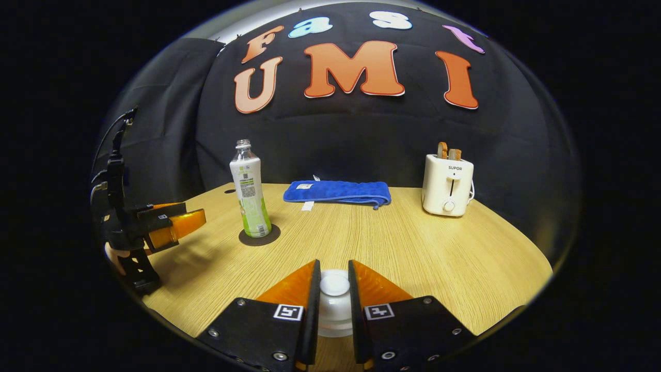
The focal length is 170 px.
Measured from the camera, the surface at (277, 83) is 54.6 centimeters away.
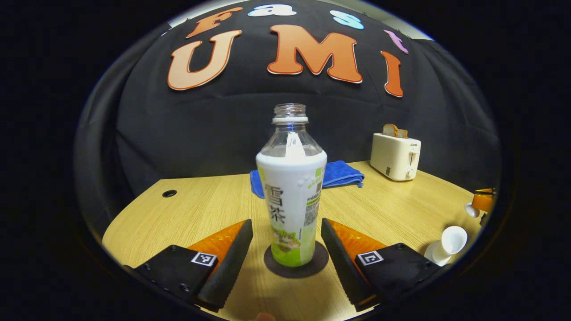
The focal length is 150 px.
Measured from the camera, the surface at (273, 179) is 9.2 centimeters away.
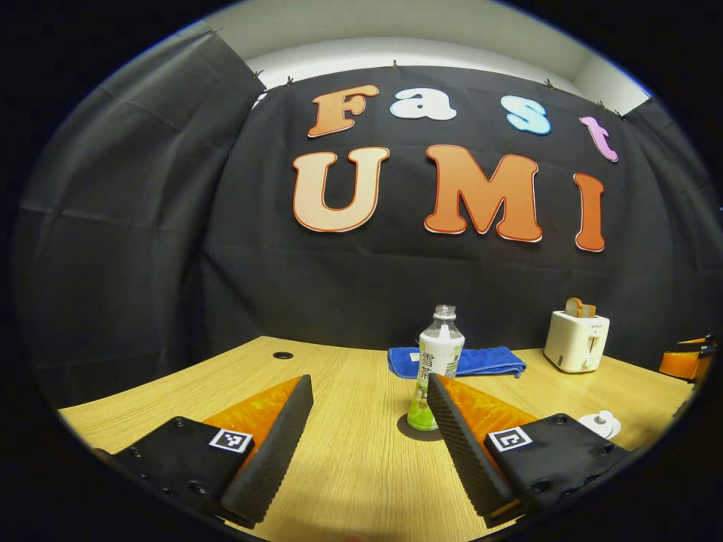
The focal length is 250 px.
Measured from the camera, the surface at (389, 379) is 43.4 centimeters away.
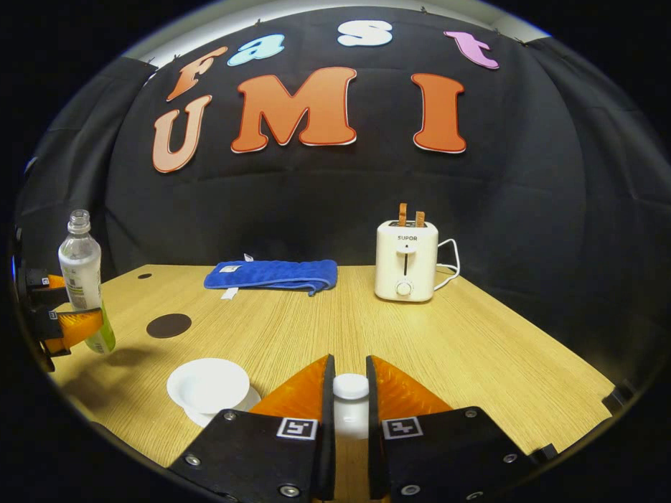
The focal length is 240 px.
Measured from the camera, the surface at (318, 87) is 52.6 centimeters away.
